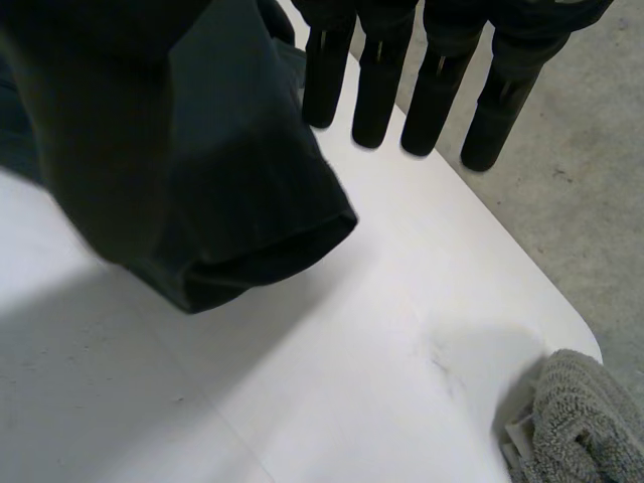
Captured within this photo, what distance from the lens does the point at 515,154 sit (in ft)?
1.879

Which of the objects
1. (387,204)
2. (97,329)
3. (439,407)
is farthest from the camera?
(387,204)

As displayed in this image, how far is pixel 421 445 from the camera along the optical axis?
24.1cm

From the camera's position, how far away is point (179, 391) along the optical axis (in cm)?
17.0

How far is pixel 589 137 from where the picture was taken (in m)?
0.523

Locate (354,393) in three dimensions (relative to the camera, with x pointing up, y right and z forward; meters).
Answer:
(-0.091, 0.021, 0.231)

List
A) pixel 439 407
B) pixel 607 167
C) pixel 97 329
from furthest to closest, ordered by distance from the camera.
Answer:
pixel 607 167 → pixel 439 407 → pixel 97 329

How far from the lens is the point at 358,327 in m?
0.265

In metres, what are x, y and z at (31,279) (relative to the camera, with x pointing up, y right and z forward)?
(-0.017, -0.116, 0.159)

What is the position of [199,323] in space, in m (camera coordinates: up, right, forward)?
(-0.042, -0.058, 0.195)

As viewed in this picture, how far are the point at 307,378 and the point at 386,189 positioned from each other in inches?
9.71

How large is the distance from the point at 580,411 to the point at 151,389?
23.9cm

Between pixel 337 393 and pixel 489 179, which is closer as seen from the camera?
pixel 337 393

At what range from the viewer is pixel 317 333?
0.785ft

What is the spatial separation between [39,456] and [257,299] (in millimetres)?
117

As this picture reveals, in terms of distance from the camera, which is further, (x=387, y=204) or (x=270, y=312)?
(x=387, y=204)

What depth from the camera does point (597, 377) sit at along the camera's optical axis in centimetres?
33.8

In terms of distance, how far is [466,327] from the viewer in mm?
353

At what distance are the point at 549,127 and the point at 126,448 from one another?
0.601 m

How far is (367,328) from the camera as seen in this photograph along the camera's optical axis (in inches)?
10.65

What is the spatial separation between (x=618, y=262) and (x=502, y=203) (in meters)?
0.174

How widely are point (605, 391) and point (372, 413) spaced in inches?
9.01

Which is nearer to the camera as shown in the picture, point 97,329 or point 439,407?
point 97,329
